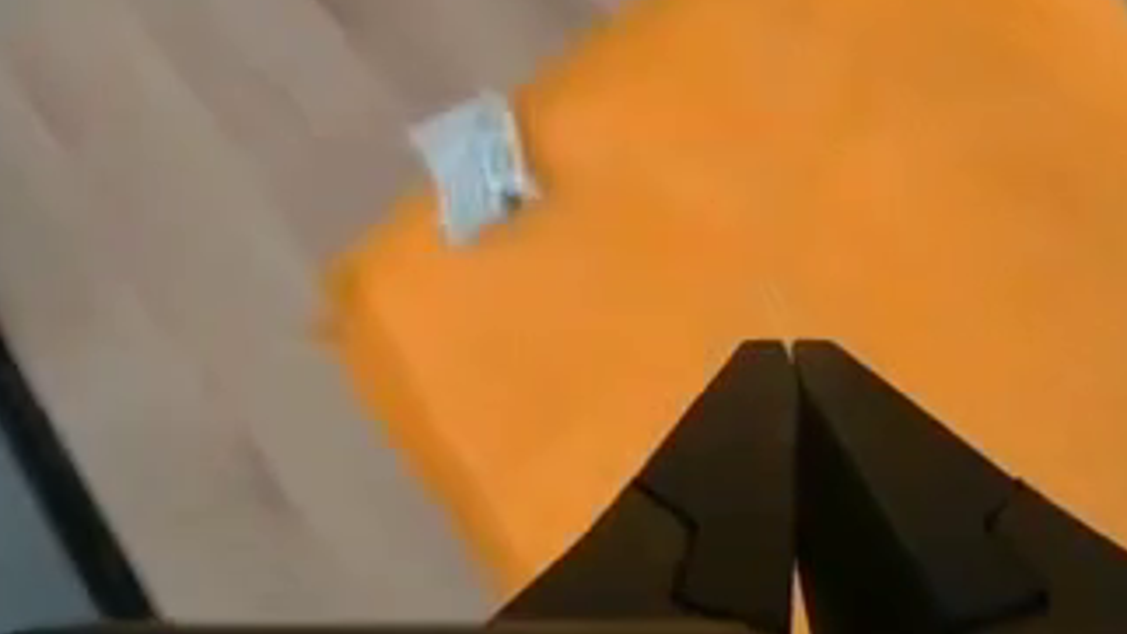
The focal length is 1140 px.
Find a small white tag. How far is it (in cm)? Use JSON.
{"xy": [467, 141], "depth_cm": 21.5}
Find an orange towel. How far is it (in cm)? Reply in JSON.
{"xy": [880, 148], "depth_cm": 18.4}
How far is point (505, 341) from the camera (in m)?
0.209
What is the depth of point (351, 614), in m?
0.265
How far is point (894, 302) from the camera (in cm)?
18.4
